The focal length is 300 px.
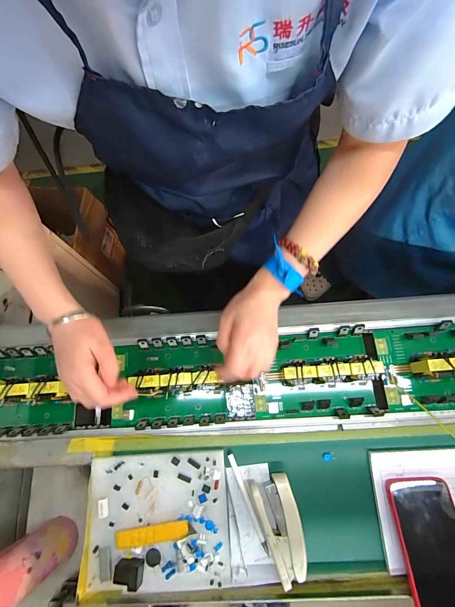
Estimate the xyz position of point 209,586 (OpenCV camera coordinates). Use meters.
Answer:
(-0.022, 0.352, 0.375)

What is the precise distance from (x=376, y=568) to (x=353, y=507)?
0.232ft

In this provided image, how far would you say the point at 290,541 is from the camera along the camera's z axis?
0.377 m

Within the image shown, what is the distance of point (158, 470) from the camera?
41.8cm

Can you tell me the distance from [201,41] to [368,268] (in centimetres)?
82.0

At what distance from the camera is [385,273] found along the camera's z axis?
0.821 meters

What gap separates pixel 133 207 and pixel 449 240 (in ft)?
2.005

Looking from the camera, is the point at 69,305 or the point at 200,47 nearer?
the point at 200,47

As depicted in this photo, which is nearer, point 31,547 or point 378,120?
point 378,120

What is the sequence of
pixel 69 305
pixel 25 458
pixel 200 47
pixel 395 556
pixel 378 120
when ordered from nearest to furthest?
pixel 200 47, pixel 378 120, pixel 69 305, pixel 395 556, pixel 25 458

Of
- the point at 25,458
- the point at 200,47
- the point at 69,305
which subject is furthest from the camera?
the point at 25,458

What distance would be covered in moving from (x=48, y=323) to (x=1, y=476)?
1.524 feet

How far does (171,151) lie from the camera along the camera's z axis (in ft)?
0.830

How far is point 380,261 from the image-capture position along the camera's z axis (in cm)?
82.6

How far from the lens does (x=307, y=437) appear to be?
42.6 centimetres

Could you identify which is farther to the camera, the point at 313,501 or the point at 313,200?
the point at 313,501

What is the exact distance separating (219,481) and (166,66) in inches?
17.85

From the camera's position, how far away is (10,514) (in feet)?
1.959

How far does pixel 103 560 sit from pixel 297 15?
23.13 inches

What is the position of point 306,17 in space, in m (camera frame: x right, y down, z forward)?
(0.049, -0.177, 0.186)

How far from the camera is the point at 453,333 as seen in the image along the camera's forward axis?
46.8 cm

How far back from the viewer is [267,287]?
36.2 centimetres

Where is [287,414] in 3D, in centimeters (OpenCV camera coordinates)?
(9.0, 16.6, 45.1)
